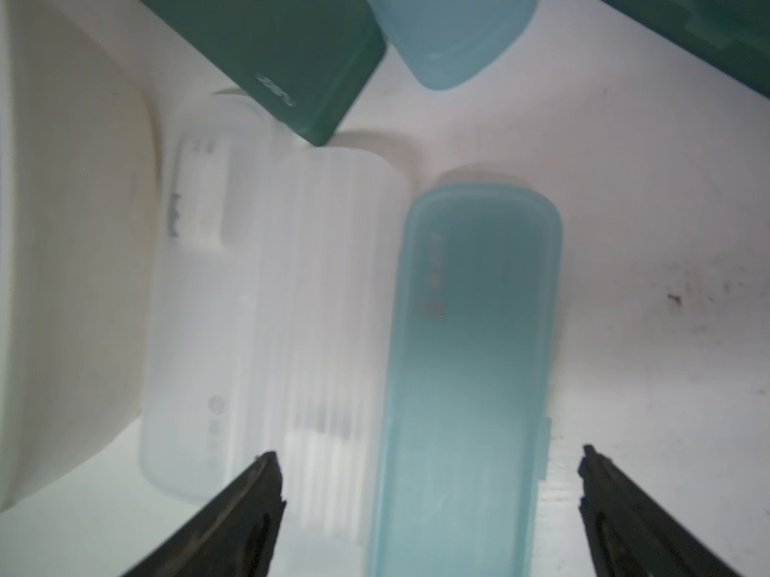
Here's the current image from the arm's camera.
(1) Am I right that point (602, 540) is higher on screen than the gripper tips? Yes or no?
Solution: No.
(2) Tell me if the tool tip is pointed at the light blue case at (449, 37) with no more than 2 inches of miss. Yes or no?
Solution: No.
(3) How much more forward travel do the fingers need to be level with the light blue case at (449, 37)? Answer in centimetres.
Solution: Around 12.5 centimetres.
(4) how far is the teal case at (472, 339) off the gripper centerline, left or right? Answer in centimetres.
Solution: 2.4 centimetres to the right.
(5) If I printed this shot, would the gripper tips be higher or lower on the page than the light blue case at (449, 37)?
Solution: Lower.
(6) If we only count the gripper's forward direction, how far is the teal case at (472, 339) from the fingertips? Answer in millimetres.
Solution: Around 73 millimetres.
